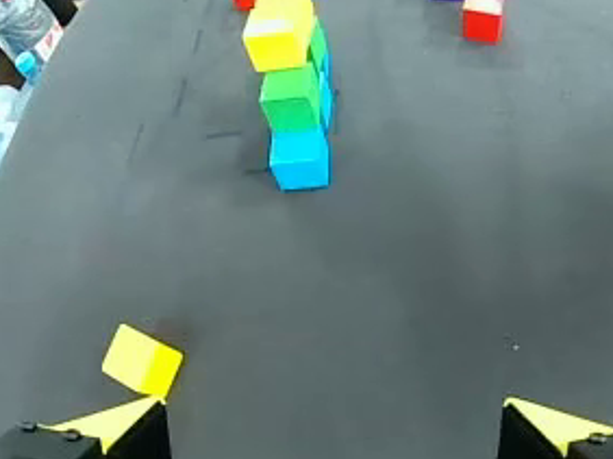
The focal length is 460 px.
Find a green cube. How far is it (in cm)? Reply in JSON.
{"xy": [290, 98], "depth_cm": 25.3}
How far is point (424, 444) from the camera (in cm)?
21.4
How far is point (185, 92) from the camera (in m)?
0.360
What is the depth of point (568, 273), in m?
0.240
